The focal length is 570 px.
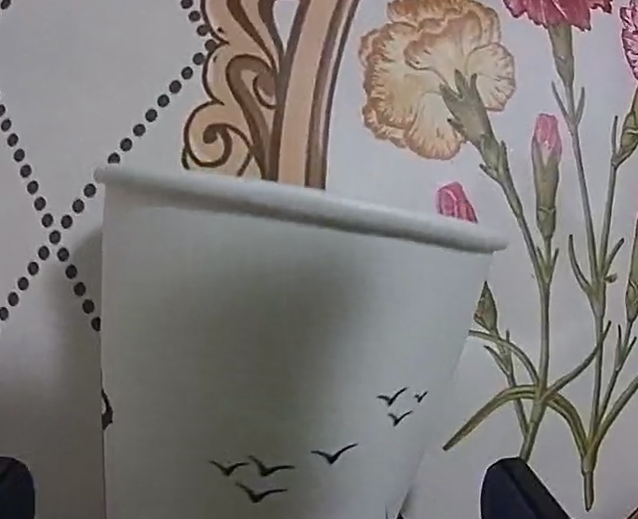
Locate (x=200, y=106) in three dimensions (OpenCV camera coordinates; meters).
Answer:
(-0.029, -0.039, 0.138)

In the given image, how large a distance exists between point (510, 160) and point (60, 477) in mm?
146

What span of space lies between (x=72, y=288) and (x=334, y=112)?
80 mm

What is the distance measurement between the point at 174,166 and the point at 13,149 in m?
0.04

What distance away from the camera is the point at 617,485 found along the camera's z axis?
0.15m

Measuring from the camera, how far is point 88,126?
13.4 centimetres

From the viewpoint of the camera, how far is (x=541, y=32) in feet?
0.50

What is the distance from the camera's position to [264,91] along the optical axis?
0.14 meters

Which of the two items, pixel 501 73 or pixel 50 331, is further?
pixel 501 73

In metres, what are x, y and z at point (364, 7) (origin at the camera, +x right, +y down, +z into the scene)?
(0.014, -0.069, 0.145)

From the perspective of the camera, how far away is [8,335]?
0.13m

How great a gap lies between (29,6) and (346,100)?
0.300ft

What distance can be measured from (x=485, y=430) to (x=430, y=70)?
3.83 inches

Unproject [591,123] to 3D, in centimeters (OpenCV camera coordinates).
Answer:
(8.2, -4.1, 15.4)

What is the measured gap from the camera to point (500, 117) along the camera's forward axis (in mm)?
149

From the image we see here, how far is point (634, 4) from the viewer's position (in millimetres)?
160

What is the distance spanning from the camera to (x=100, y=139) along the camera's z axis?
0.13 metres

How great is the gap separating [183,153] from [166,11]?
0.04m

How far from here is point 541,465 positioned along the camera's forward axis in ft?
0.48

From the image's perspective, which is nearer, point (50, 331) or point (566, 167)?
point (50, 331)
